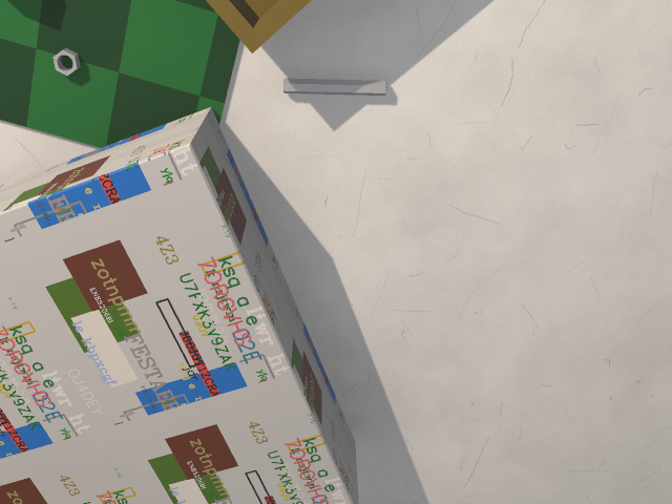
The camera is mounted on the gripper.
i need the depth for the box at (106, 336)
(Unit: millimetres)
Approximately 306 millimetres.
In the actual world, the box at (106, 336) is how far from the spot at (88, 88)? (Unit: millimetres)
Approximately 111 millimetres.
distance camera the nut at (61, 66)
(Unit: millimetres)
Approximately 310 millimetres.
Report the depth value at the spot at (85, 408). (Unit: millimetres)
Approximately 322 millimetres.
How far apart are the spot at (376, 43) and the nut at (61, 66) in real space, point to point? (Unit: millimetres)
Approximately 139 millimetres.
